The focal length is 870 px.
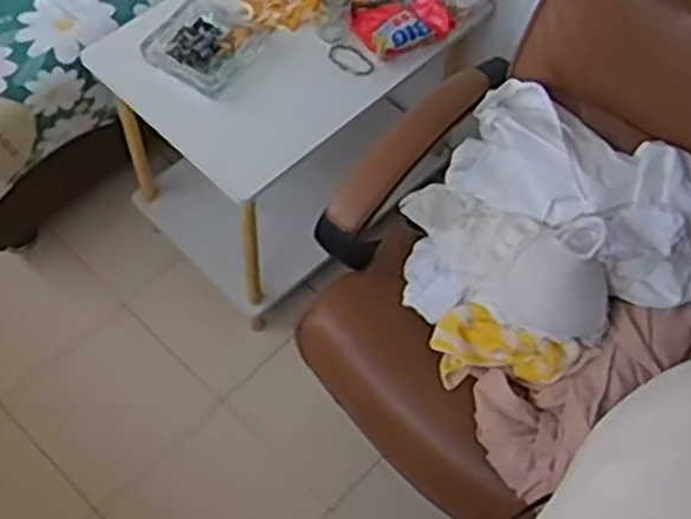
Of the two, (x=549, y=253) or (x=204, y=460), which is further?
(x=204, y=460)

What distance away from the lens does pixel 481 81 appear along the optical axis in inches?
48.11

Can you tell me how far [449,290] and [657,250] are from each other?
27.7 cm

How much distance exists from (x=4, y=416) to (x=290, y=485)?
0.517m

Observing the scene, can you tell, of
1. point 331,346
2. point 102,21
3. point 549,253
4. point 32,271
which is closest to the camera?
point 549,253

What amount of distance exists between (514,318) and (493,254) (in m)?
0.090

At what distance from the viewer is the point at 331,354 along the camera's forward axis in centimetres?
124.4

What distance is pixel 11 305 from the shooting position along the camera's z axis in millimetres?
1684

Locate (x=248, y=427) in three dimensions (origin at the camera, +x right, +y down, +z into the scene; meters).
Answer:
(-0.176, 0.304, 1.567)

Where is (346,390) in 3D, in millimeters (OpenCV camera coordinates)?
(2, 188, 1243)

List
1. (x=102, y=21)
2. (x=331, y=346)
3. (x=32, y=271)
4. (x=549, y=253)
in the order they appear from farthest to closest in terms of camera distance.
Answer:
(x=32, y=271) > (x=102, y=21) > (x=331, y=346) > (x=549, y=253)

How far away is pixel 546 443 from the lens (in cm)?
109.0

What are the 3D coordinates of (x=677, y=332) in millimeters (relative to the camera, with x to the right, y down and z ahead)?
(434, 96, 1130)

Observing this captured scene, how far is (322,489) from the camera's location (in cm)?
151.8

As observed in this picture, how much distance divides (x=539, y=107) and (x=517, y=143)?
65 mm

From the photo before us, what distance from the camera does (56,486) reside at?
58.54 inches

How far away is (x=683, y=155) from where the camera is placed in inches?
45.43

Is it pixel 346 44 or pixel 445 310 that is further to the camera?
pixel 346 44

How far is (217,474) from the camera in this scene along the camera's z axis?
1536 mm

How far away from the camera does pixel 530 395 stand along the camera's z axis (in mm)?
1146

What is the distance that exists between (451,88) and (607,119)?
0.222 m

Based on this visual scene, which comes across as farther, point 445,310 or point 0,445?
point 0,445

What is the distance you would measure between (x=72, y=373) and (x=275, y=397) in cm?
36.9
